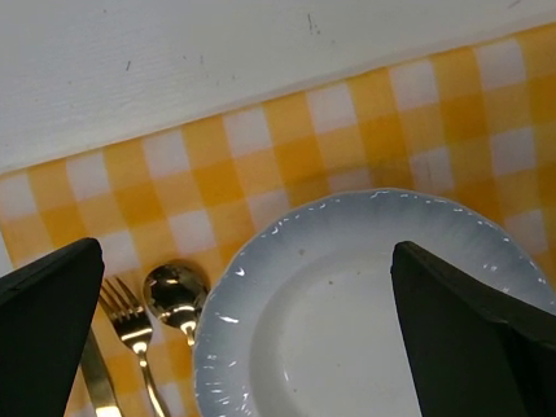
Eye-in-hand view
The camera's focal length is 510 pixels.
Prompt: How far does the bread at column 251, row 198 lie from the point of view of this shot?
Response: Bread not visible.

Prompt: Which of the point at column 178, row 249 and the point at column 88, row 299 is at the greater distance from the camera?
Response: The point at column 178, row 249.

